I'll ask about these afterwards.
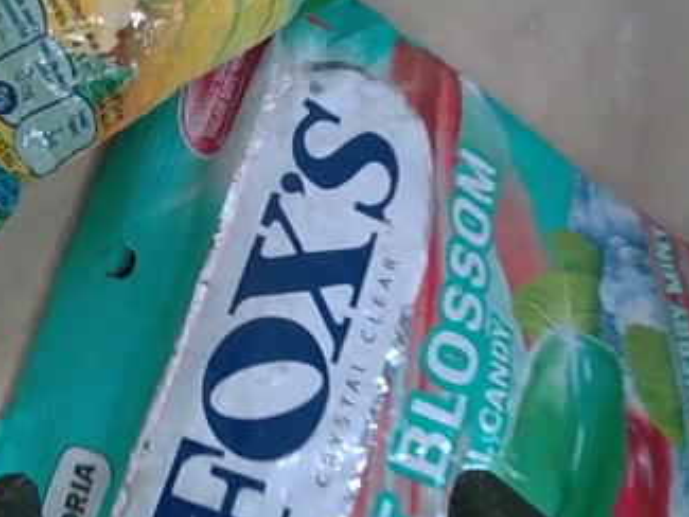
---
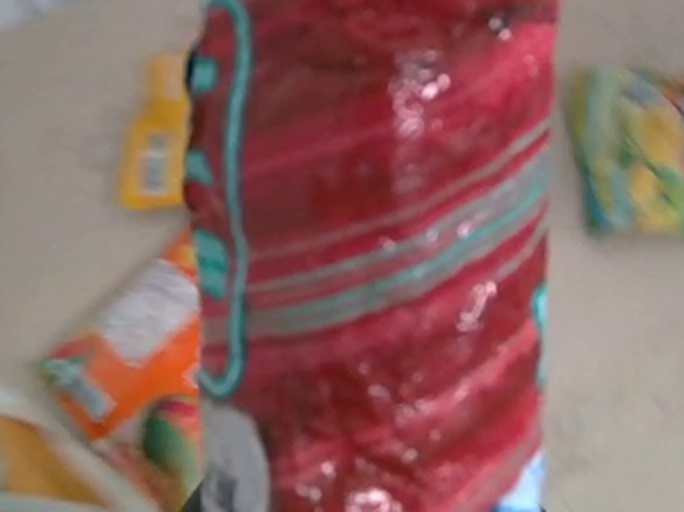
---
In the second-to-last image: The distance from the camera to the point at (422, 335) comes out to 139 mm.
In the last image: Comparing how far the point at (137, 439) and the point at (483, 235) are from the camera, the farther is the point at (137, 439).
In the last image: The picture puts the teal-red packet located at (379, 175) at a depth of 58 mm.
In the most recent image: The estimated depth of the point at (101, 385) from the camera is 456 mm.
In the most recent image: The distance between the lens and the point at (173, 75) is 549 mm.
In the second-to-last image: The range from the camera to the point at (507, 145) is 164 mm.
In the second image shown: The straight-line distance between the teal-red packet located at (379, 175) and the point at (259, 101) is 12 mm.
